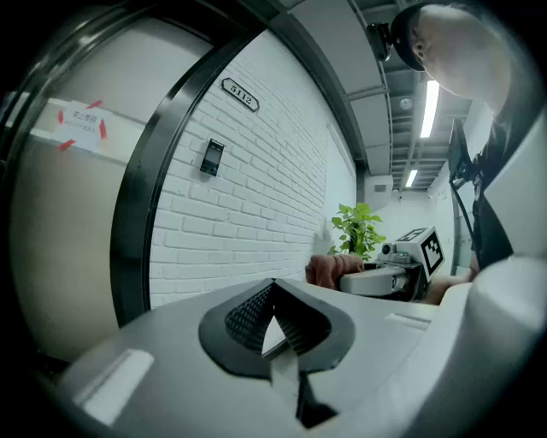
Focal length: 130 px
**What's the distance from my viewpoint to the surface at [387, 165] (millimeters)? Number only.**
2580

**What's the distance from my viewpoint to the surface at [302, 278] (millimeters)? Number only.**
1126

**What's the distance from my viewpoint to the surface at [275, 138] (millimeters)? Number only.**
790

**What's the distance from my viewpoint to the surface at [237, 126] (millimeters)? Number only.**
573

